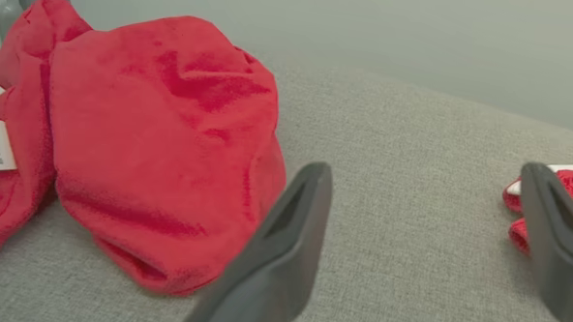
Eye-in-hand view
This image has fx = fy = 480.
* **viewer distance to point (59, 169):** 25.7 cm
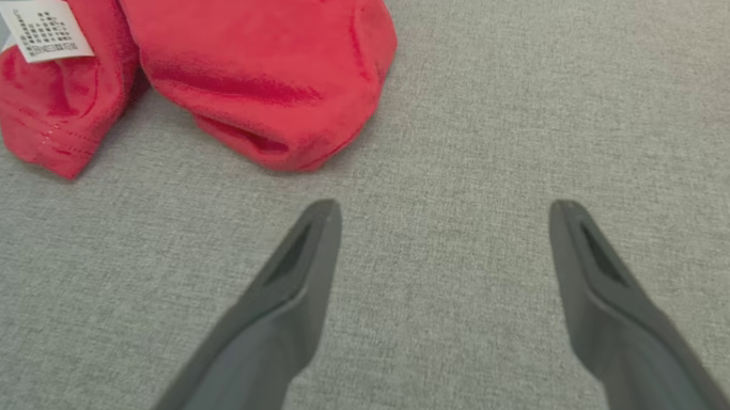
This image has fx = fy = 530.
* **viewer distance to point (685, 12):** 29.0 cm
